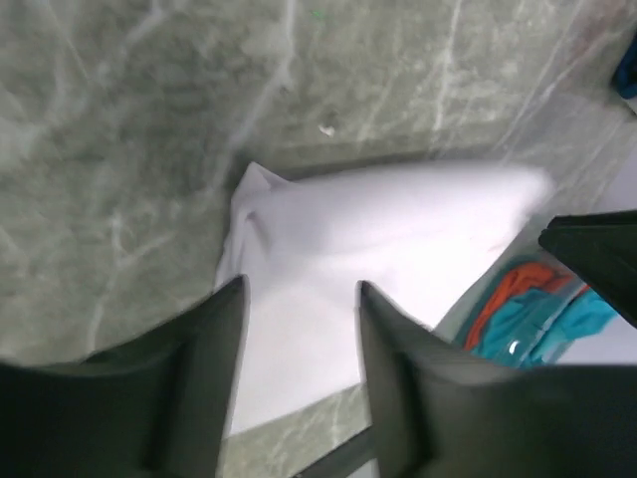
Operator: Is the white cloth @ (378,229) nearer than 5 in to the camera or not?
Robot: No.
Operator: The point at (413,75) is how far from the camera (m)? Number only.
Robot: 0.220
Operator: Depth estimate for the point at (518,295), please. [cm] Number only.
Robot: 54.6
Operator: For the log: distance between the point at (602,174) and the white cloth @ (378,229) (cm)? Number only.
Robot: 49.9
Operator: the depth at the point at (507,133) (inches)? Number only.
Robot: 12.6
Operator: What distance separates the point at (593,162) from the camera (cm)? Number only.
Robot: 49.9
